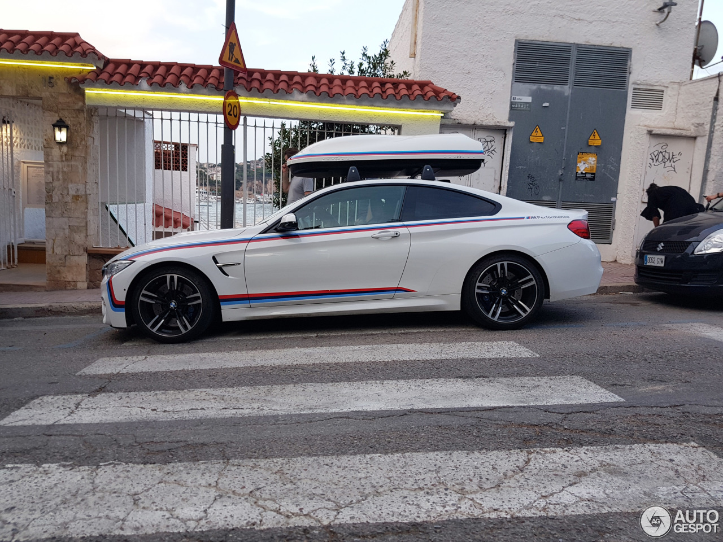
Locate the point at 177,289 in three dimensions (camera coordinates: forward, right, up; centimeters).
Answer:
(560, -179, -18)

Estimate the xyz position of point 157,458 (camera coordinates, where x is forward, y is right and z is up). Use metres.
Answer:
(2.98, -1.06, -0.98)

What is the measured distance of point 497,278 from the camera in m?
5.75

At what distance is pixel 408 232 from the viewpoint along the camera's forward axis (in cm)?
572

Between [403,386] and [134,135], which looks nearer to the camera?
[403,386]

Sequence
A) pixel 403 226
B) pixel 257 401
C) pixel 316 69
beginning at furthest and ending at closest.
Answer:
pixel 316 69
pixel 403 226
pixel 257 401

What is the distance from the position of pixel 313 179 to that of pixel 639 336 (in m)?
5.26

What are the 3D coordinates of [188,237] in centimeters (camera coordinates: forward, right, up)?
(584, -176, 34)

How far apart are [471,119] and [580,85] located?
228 centimetres

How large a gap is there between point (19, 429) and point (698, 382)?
454cm

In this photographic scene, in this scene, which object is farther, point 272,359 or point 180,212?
point 180,212

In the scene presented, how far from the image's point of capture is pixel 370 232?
18.7 ft

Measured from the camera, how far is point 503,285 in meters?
5.76

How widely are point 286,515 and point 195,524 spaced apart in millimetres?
373

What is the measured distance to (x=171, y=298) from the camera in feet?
18.4

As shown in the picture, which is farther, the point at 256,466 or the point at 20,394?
the point at 20,394

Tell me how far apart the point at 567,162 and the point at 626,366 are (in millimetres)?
7694

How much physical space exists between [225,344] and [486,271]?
265cm

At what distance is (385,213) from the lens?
230 inches

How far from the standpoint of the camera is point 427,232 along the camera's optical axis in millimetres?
5734

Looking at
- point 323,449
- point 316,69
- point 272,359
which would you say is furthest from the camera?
point 316,69

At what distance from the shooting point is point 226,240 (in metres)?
5.65

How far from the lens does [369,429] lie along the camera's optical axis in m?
3.32
